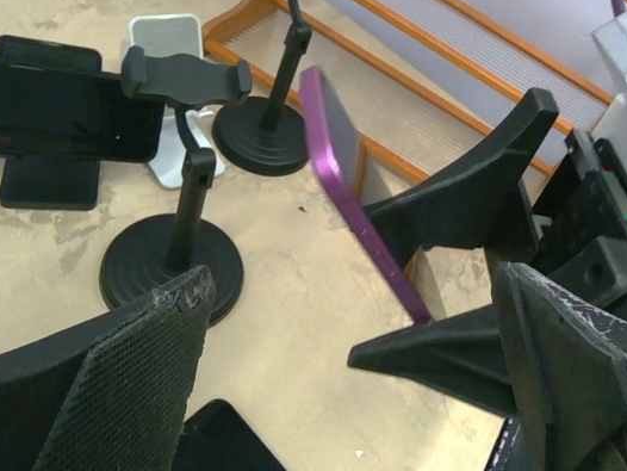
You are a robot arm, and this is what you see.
Operator: Does dragging the black phone stand at (50,184) rightward take it away from the middle of the image?
Robot: no
Operator: If the black phone stand at (50,184) were dragged vertically to the bottom of the photo, would the bottom-left quarter contain it?
Robot: yes
